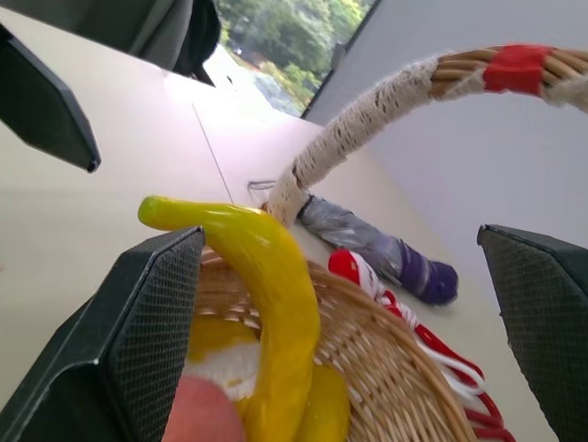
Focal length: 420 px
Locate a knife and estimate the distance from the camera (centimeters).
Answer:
not in frame
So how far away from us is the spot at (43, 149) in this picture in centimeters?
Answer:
15.7
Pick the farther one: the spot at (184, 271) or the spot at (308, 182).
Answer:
spot at (308, 182)
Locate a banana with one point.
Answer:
(277, 302)
